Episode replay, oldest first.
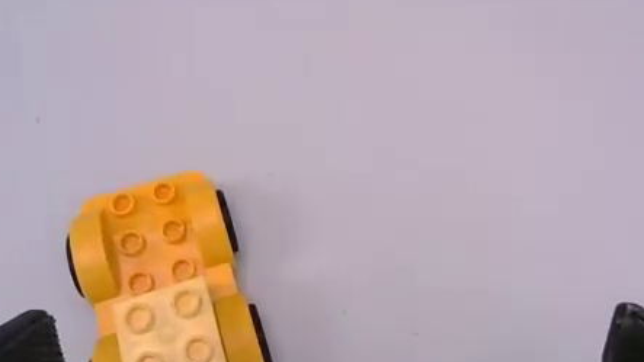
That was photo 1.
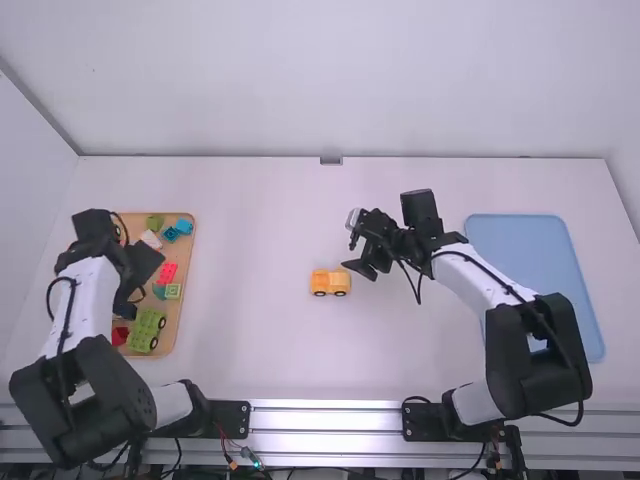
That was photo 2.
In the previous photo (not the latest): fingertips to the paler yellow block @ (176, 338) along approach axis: 6.7 centimetres
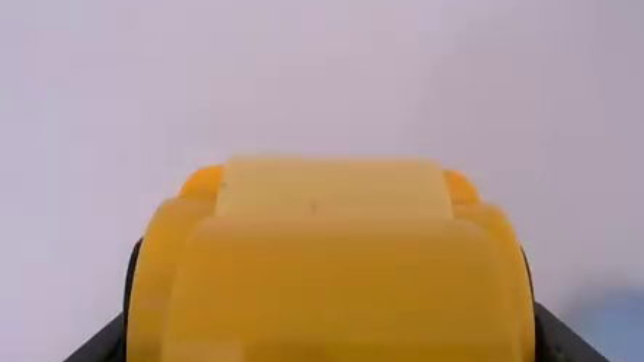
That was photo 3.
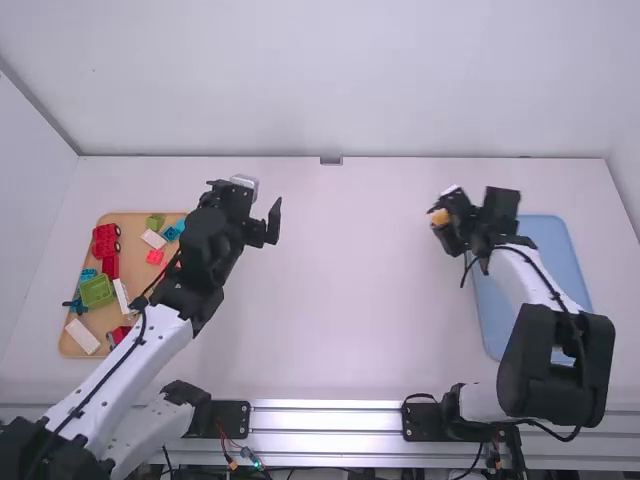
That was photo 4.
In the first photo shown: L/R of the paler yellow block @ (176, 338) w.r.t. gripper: Left
